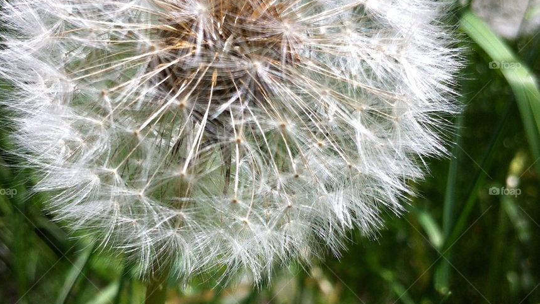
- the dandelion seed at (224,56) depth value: 9.1cm
